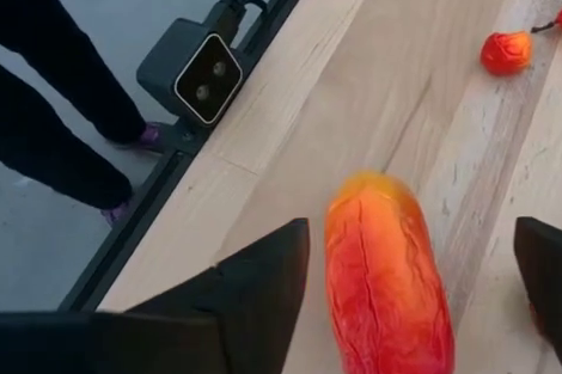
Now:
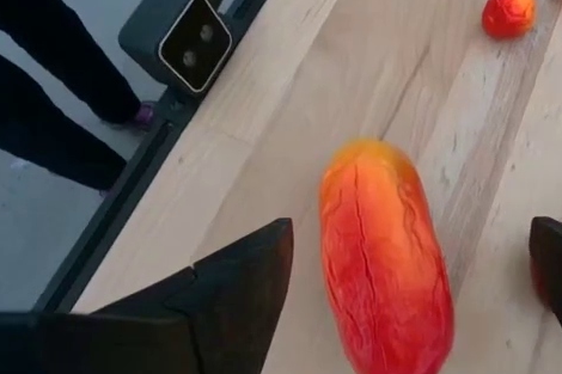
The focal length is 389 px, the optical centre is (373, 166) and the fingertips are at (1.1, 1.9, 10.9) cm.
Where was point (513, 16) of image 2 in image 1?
[511, 54]
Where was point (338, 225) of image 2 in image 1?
[343, 256]
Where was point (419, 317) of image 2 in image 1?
[420, 349]
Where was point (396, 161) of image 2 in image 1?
[398, 195]
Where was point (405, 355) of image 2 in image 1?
out of view
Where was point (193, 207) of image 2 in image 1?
[201, 233]
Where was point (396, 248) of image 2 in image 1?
[398, 280]
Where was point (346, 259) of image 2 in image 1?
[350, 291]
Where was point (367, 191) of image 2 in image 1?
[371, 224]
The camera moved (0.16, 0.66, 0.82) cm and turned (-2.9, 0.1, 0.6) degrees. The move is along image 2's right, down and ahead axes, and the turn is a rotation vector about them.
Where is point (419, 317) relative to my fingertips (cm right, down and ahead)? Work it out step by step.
Same point in image 1: (420, 349)
Lens distortion: small
Without the rotation = (420, 349) rotated by (2.9, -0.1, -0.6) degrees = (420, 325)
Parallax in y = 325 − 317 = 8 px, too small to triangulate
Estimated depth ≈ 15.4 cm
Right of the camera = (x − centre x) × depth / focal length = (419 − 373) × 15.4 / 389 = 1.8 cm
Down from the camera = (y − centre y) × depth / focal length = (317 − 166) × 15.4 / 389 = 6.0 cm
From the fingertips = (right, down, depth) − fingertips = (1.8, 6.0, 15.4) − (1.1, 1.9, 10.9) = (0.7, 4.1, 4.5) cm
Between the fingers? no
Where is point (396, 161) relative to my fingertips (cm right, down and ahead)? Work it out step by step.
Same point in image 1: (398, 195)
Lens distortion: small
Without the rotation = (398, 195) rotated by (2.9, -0.1, -0.6) degrees = (397, 175)
Parallax in y = 175 − 161 = 14 px
Pixels from centre = 175 − 166 = 9 px
Depth = (focal length × move down − pixels from centre × move ahead) / parallax = (389 × 0.66 − 9 × 0.82) / 14 = (256.74 − 7.38) / 14 = 249.36 / 14 = 17.8 cm
Right of the camera = (x − centre x) × depth / focal length = (396 − 373) × 17.8 / 389 = 1.1 cm
Down from the camera = (y − centre y) × depth / focal length = (161 − 166) × 17.8 / 389 = -0.2 cm
From the fingertips = (right, down, depth) − fingertips = (1.1, -0.2, 17.8) − (1.1, 1.9, 10.9) = (0.0, -2.1, 6.9) cm
Between the fingers? no
